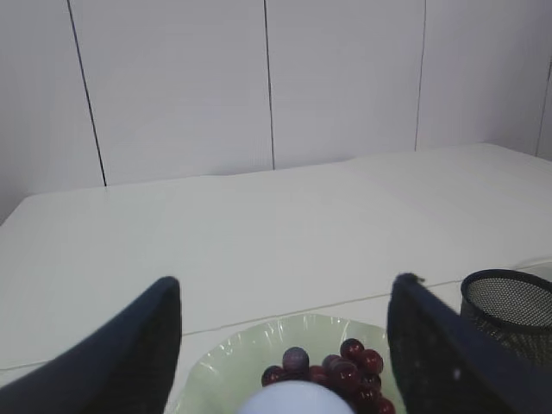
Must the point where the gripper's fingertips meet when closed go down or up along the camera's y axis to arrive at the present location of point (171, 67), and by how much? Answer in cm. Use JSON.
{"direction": "up", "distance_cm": 30.6}

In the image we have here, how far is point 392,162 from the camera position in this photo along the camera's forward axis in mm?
1071

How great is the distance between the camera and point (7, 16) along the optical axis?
2.725ft

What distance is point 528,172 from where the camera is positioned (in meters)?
0.957

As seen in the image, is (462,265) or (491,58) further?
(491,58)

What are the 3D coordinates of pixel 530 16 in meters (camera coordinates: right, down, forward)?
(0.652, -0.452, 1.095)

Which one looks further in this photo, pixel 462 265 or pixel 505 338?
pixel 462 265

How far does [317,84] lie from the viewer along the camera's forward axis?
102.3 cm

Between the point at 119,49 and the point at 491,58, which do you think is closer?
the point at 119,49

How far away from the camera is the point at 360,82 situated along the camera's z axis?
1047mm

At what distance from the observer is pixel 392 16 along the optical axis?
39.84 inches

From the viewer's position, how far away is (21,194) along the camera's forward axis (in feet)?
3.113

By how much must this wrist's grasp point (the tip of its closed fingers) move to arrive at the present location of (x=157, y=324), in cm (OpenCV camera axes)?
(-3.0, -0.1, -2.2)

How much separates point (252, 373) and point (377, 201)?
522 mm

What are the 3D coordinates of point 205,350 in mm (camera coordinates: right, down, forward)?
(-76, 169, 457)

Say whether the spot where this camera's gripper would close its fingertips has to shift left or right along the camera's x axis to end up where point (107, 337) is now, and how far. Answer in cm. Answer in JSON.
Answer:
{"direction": "left", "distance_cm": 3.6}

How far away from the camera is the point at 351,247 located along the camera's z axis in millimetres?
661

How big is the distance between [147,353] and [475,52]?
47.30 inches

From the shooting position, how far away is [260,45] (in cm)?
95.8

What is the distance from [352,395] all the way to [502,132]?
1146 mm

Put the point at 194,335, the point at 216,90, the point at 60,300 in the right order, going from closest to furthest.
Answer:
the point at 194,335 < the point at 60,300 < the point at 216,90

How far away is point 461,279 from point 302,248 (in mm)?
228

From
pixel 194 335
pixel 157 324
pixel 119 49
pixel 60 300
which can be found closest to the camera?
pixel 157 324

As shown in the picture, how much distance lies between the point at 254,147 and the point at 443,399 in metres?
0.968

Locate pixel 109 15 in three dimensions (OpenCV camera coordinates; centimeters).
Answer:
(-34.1, -36.2, 86.9)

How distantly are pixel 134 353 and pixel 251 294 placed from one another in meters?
0.477

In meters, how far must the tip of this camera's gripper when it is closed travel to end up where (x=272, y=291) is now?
0.448
